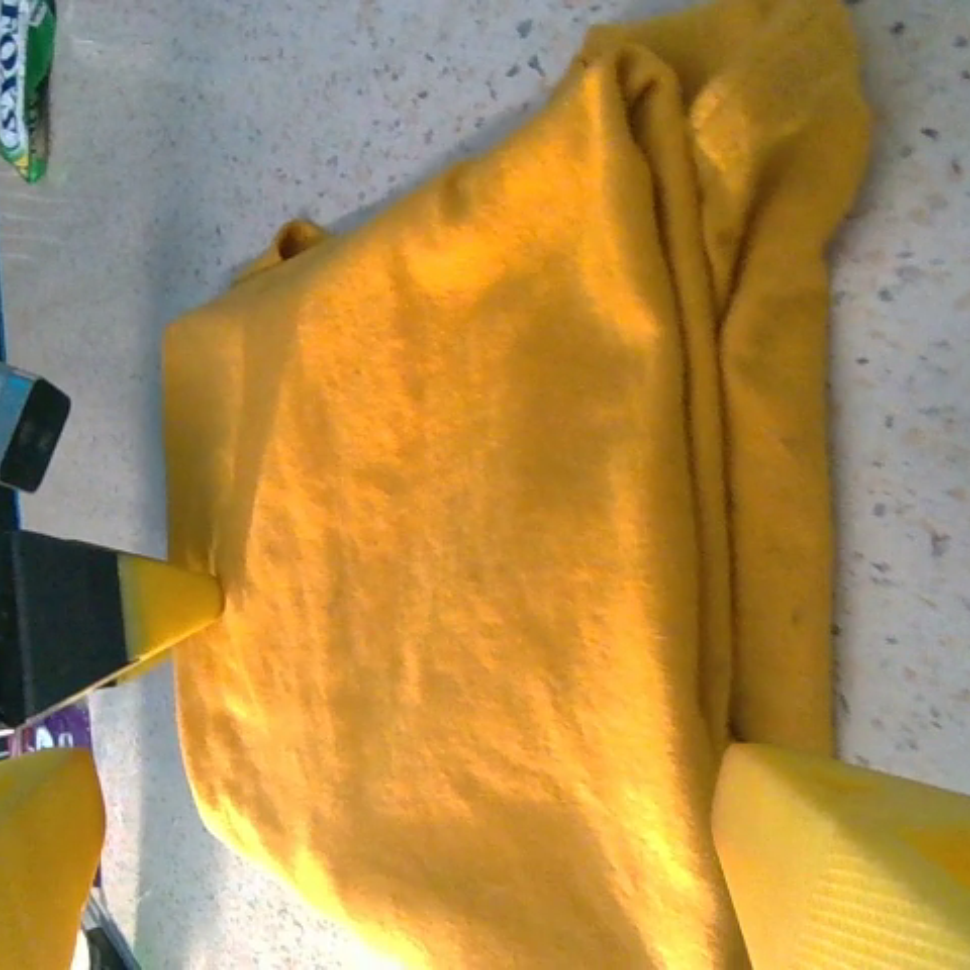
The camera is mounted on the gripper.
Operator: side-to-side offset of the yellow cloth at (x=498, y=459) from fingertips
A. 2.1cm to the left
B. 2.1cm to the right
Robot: B
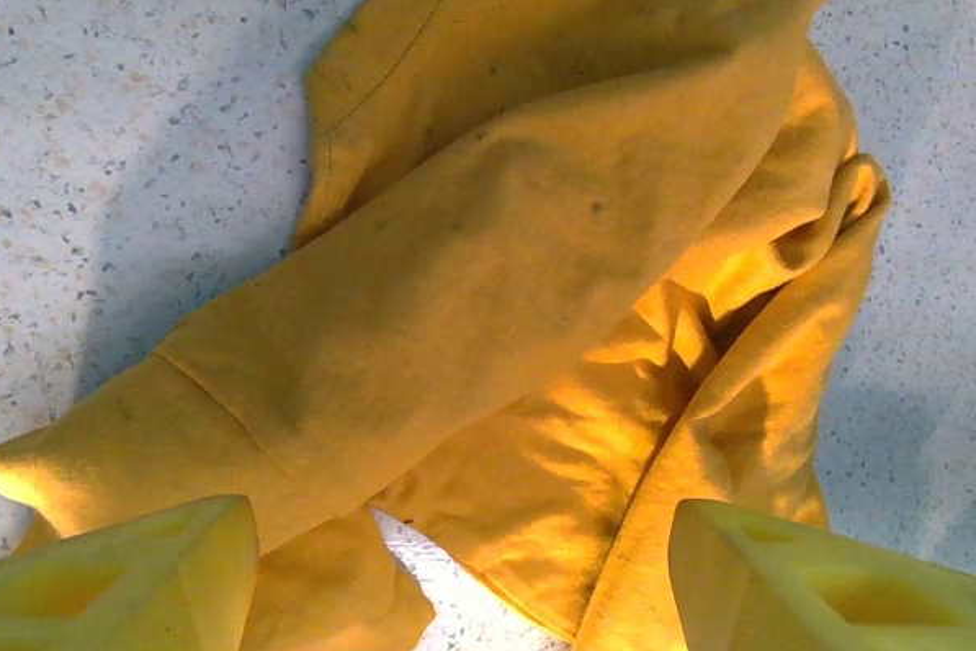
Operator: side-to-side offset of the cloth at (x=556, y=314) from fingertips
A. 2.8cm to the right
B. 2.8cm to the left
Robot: A
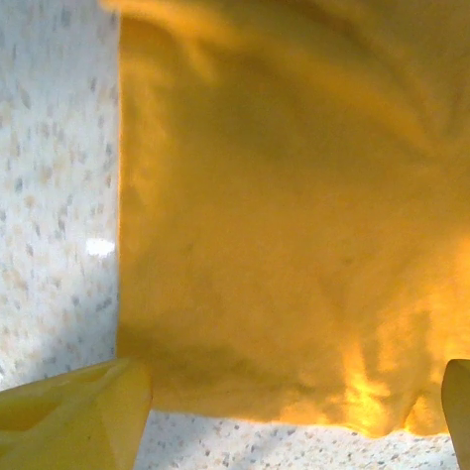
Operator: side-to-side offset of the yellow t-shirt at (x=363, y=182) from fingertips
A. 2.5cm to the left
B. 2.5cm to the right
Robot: B
